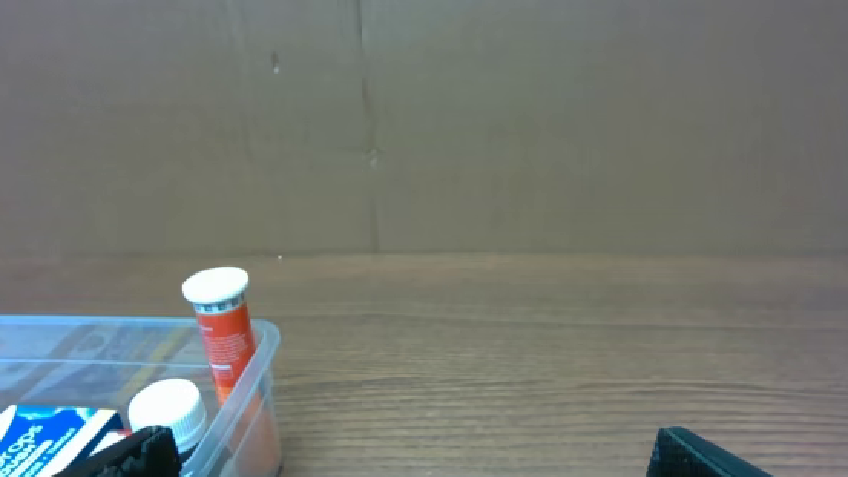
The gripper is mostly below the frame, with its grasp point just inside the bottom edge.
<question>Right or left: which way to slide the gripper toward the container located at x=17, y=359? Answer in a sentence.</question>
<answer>To line up with the container located at x=17, y=359, the gripper must shift left.</answer>
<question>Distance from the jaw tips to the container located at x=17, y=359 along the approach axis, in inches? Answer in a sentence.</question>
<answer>Counting only the direction the gripper points, the container located at x=17, y=359 is ahead of the jaw tips by 8.3 in.</answer>
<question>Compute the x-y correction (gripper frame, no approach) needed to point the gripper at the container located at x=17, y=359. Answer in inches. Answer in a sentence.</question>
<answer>The gripper should go 10.6 in to the left and 4.9 in down.</answer>
